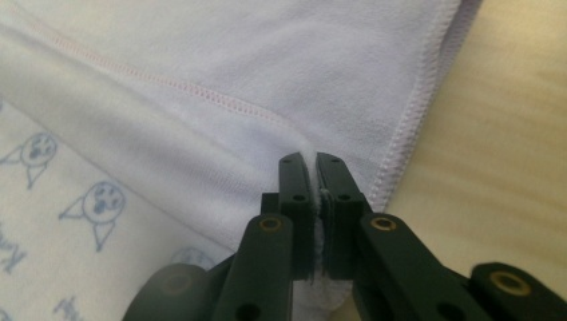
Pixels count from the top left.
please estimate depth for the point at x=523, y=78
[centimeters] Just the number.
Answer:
12.1
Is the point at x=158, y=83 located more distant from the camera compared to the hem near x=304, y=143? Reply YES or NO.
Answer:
YES
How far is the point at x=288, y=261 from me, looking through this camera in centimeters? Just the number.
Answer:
5.8
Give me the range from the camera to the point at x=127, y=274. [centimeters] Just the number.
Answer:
10.1
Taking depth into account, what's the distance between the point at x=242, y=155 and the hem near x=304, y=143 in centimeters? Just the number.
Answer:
2.7
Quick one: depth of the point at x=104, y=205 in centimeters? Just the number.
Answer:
12.6
